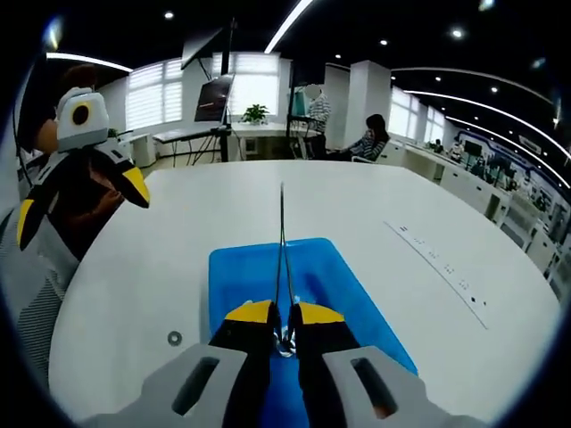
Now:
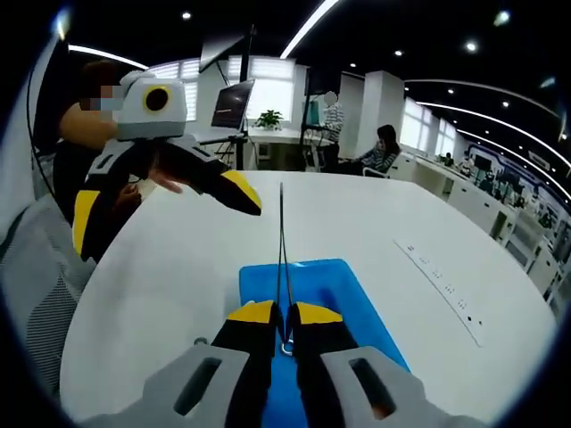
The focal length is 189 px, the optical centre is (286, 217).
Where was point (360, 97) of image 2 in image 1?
[346, 88]
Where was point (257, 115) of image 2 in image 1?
[243, 110]
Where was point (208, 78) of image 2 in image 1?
[191, 76]
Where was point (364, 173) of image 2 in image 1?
[353, 161]
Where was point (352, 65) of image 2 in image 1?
[337, 56]
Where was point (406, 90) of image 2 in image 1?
[392, 79]
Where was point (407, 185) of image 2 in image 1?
[398, 170]
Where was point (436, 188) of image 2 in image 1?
[428, 173]
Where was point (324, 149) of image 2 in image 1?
[311, 140]
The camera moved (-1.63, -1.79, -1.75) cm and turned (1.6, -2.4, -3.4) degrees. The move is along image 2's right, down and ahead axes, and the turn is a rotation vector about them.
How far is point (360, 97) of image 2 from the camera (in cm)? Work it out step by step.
In image 1: (346, 88)
Lens distortion: too large to triangulate
Depth ≈ 374.1 cm
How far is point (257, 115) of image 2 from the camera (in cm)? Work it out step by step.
In image 1: (243, 110)
Lens distortion: too large to triangulate
Depth ≈ 375.6 cm
